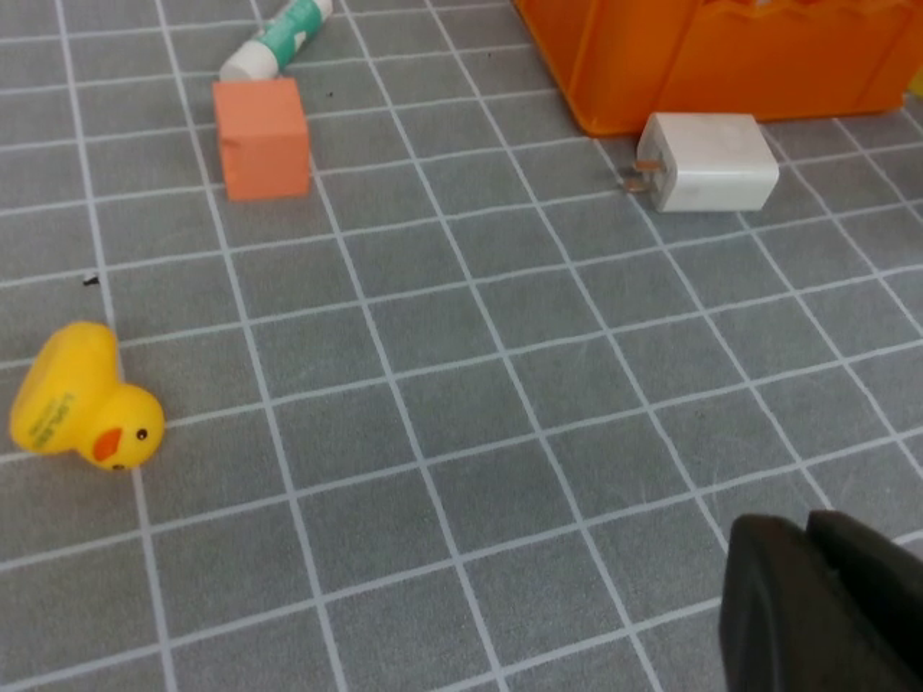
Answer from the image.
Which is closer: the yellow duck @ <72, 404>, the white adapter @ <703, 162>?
the yellow duck

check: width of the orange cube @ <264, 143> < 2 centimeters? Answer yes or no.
no

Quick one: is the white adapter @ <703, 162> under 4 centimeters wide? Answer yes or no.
no

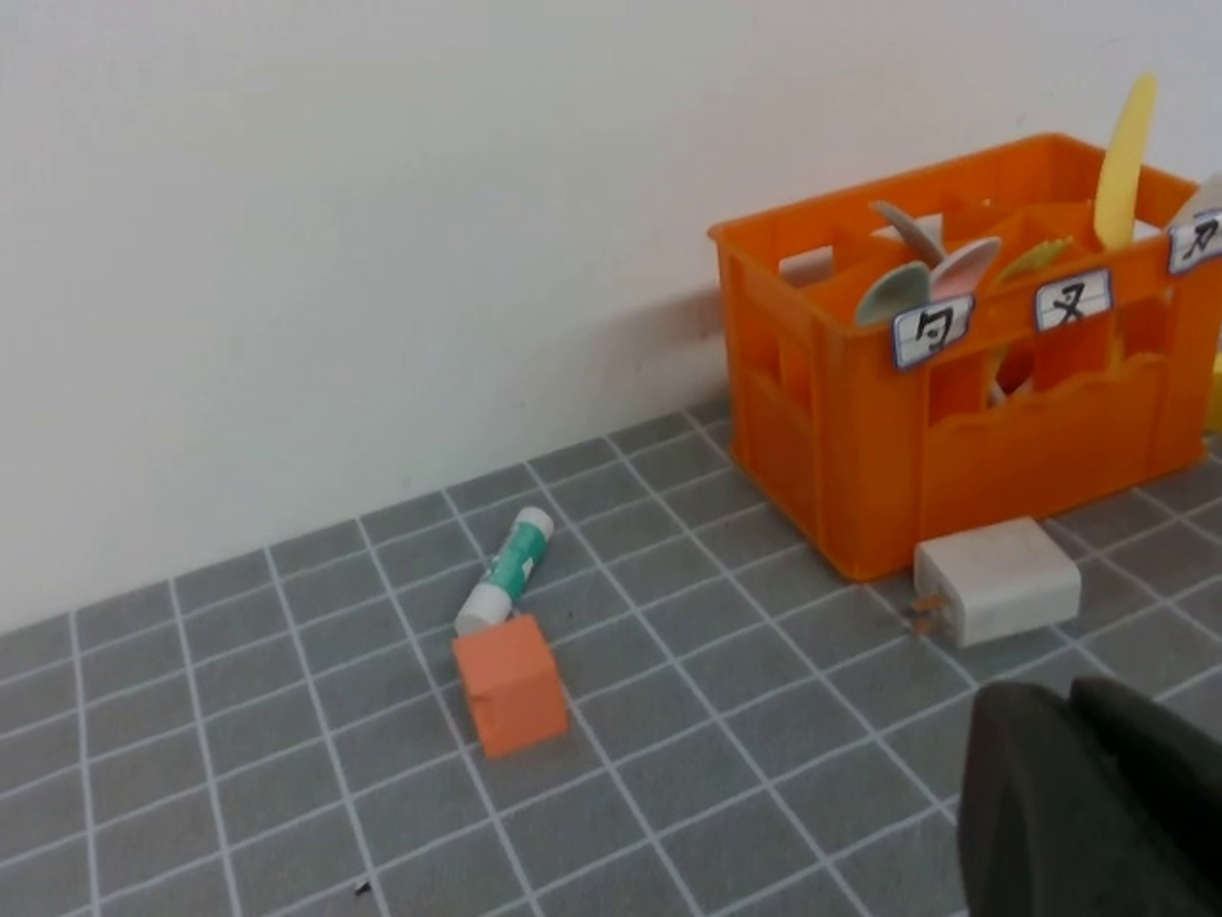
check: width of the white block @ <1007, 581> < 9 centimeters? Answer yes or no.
yes

